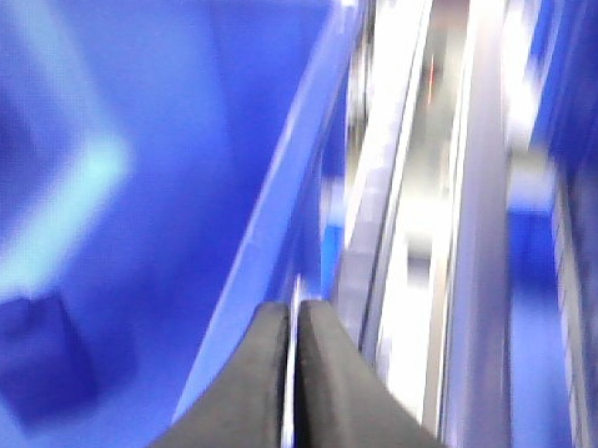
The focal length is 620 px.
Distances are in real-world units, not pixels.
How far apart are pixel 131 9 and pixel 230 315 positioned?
306mm

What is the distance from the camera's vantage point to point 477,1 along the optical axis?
75.6cm

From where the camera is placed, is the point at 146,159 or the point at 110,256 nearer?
the point at 110,256

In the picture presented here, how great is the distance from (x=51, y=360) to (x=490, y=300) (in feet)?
0.878

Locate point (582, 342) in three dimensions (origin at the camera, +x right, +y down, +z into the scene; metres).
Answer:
(0.192, 0.080, 0.428)

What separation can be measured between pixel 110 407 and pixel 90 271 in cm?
12.6

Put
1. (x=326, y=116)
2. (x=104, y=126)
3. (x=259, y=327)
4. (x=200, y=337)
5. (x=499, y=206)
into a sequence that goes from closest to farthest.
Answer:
(x=259, y=327), (x=326, y=116), (x=200, y=337), (x=499, y=206), (x=104, y=126)

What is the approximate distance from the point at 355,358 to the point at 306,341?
0.012 meters

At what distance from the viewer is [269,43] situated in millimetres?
443

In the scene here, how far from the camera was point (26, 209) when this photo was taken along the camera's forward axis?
52.5 centimetres

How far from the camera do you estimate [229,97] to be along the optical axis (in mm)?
484

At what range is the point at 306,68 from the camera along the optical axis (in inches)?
17.66

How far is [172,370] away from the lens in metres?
0.396

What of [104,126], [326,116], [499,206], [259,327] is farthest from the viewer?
[104,126]

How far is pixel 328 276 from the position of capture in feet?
1.446

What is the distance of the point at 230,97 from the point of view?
48.4 cm

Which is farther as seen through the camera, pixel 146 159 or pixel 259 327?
pixel 146 159

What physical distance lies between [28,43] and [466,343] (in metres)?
0.403

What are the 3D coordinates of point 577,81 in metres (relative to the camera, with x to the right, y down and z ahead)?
(0.198, -0.102, 0.440)

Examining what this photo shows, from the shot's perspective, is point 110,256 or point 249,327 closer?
point 249,327

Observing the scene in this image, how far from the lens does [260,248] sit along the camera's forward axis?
26.0 centimetres

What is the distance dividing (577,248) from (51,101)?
17.72 inches

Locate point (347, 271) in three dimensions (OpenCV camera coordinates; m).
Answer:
(0.035, 0.034, 0.450)
